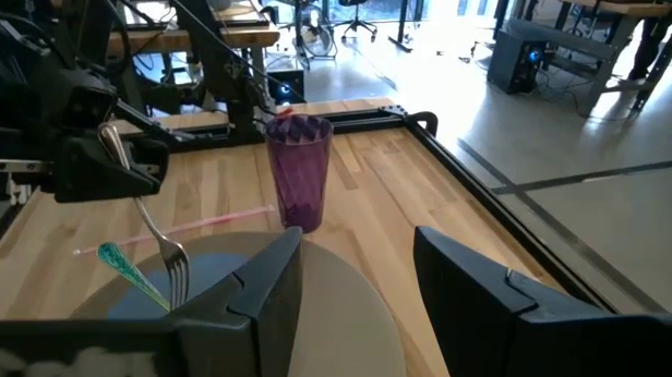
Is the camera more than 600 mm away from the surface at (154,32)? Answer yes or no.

yes

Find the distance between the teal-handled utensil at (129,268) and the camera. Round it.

about 36 cm

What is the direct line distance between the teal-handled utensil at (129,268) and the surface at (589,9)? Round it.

about 363 cm

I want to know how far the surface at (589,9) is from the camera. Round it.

about 280 cm

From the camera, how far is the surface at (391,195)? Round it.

about 61 cm

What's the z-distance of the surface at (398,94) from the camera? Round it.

about 324 cm

